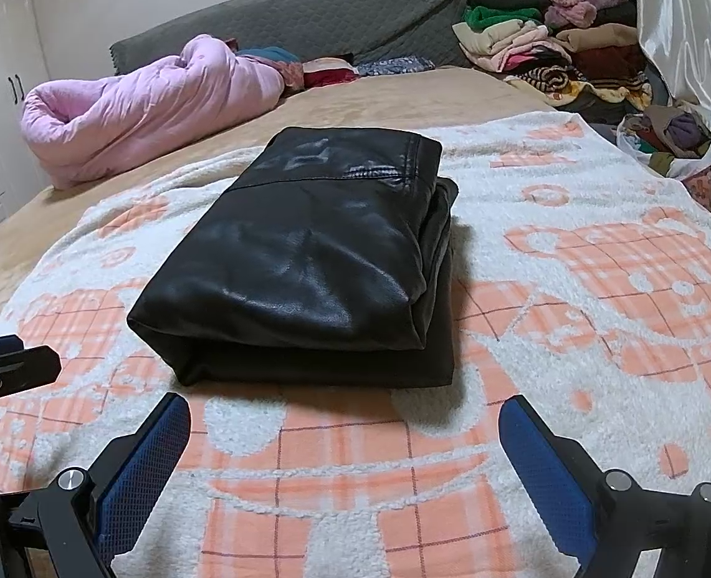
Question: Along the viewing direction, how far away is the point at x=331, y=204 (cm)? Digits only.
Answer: 27.1

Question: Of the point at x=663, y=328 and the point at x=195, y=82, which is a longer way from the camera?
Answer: point at x=195, y=82

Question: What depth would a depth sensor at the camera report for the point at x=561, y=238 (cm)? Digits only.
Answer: 33.6

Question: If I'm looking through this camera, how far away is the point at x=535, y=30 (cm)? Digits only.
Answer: 121.2

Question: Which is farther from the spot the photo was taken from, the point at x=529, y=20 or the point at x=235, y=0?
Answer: point at x=235, y=0

